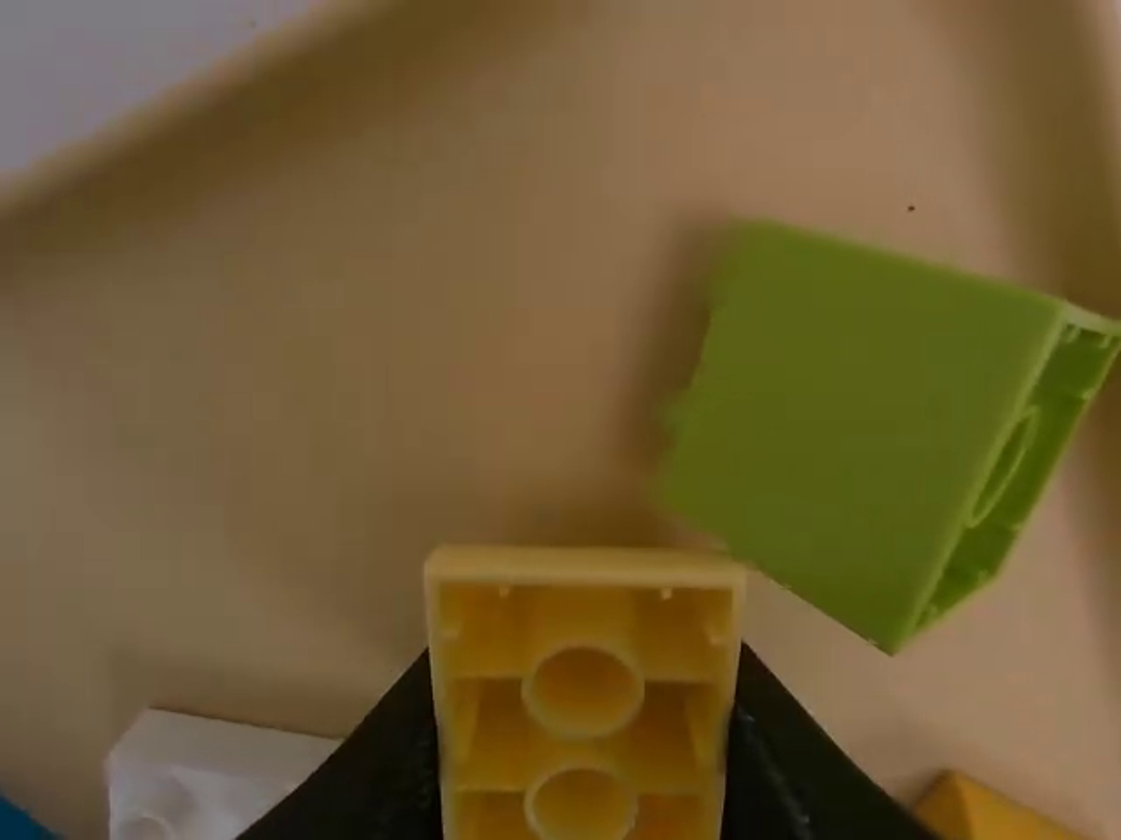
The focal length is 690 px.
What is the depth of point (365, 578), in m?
0.098
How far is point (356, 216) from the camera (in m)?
0.082
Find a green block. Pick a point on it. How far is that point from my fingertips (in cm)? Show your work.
Where the fingertips would meet: pixel (579, 674), depth ≈ 9.5 cm
Green block: pixel (860, 420), depth ≈ 6.3 cm
Forward = object depth - fingertip depth = 6.3 - 9.5 = -3.2 cm
Right of the fingertips ≈ 2.6 cm
Down from the fingertips ≈ -3.5 cm
Straight-line distance = √(forward² + right² + down²) = √((-3.2)² + 2.6² + (-3.5)²) = 5.4 cm
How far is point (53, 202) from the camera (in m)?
0.082
